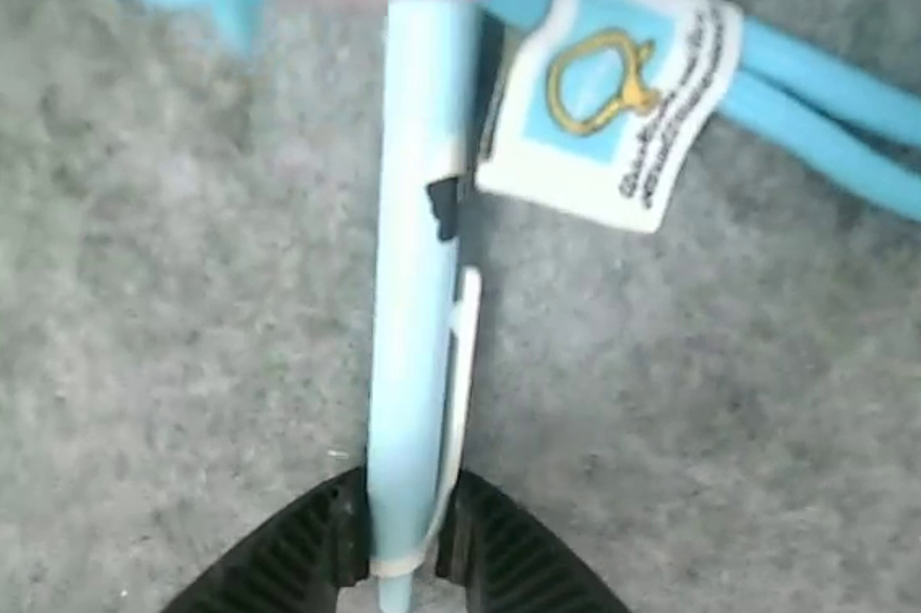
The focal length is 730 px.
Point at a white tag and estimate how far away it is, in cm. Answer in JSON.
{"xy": [613, 86], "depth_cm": 9.3}
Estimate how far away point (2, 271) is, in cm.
10.7
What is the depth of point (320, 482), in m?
0.121
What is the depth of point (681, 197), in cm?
10.4
